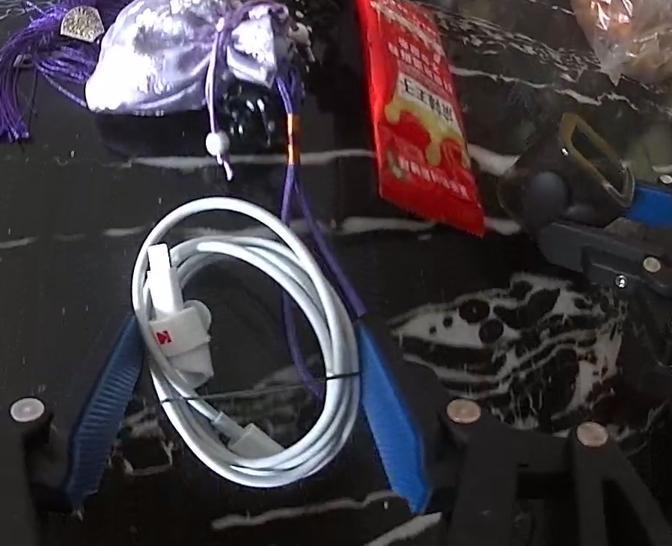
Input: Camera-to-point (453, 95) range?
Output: About 193 mm.
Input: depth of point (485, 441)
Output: Estimated at 79 mm.
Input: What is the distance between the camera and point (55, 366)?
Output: Somewhere near 114 mm.
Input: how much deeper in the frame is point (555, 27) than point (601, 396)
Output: It's 111 mm deeper.
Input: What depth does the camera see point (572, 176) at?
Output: Roughly 157 mm.
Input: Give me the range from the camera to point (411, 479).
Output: Close to 82 mm.
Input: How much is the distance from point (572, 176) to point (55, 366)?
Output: About 187 mm apart.
